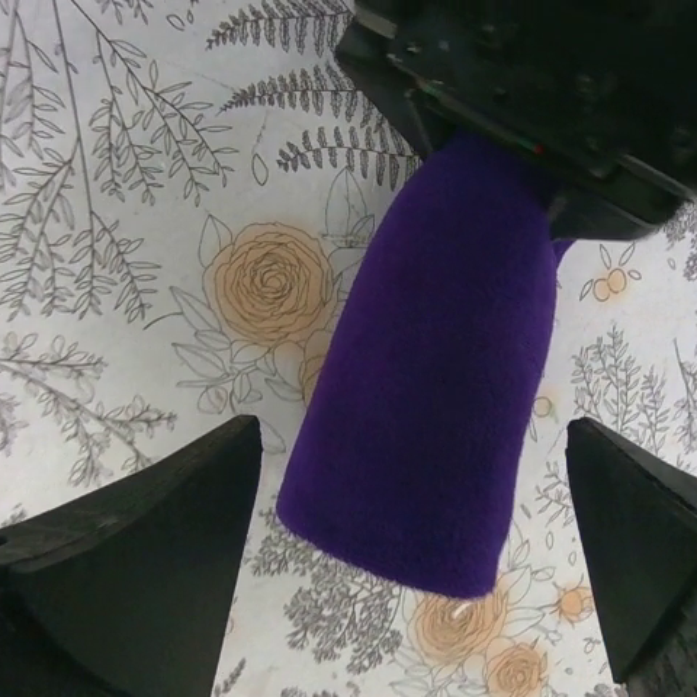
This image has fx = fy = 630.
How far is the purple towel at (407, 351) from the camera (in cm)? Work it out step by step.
Actual size: about 5.6 cm
Opposite edges: (335, 332), (537, 387)
Size in pixels = sqrt((537 - 335)^2 + (387 - 332)^2) = 209 px
Distance from the camera = focal length * actual size / size in pixels = 630 * 5.6 / 209 = 16.9 cm
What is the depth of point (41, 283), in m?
0.177
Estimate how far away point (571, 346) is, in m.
0.247
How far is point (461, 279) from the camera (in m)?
0.158
